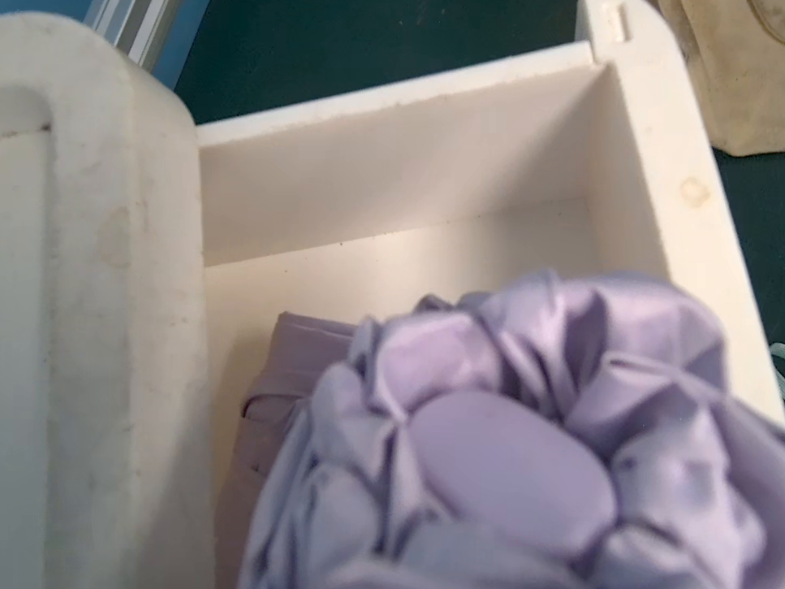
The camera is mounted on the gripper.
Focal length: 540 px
the drawer near (698, 216) up/down from approach axis (gripper frame) - 4.9 cm up
the drawer near (698, 216) L-R distance from jaws - 4.5 cm to the right
fingertips to the drawer near (698, 216) along approach axis - 3.8 cm
